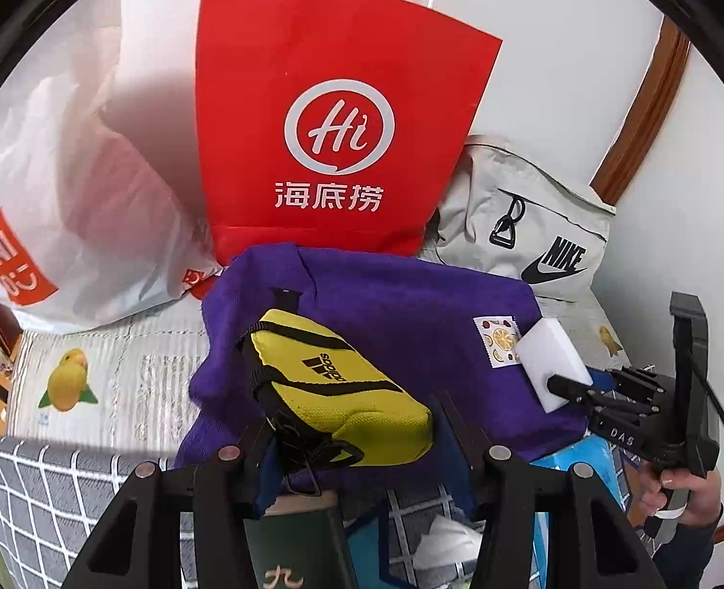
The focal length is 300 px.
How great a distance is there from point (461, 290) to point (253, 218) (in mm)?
234

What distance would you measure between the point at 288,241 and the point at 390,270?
0.350ft

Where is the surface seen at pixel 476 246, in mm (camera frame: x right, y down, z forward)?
(132, -57, 326)

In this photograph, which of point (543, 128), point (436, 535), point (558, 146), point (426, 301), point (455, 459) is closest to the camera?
point (455, 459)

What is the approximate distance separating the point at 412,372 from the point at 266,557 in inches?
7.64

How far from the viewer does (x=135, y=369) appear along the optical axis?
0.655ft

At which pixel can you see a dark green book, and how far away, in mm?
[296, 559], 103 mm

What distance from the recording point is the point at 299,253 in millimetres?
279

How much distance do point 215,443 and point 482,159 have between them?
35.9 cm

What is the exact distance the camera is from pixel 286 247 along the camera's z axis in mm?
276

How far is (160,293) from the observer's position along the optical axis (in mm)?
226

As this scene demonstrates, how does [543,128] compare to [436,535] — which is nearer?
[436,535]

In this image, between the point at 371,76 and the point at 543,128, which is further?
the point at 543,128

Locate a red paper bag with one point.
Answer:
(330, 143)

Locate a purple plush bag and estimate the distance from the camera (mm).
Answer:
(406, 312), 302 mm

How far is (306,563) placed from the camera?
10.3 centimetres

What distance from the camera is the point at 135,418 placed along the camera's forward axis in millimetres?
174

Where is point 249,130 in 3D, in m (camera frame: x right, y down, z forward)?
(-0.086, -0.127, 0.192)

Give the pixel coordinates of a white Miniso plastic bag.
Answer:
[79,215]

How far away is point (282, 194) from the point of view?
244 mm

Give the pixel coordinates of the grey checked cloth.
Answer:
[45, 505]

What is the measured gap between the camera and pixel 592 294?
0.458 metres
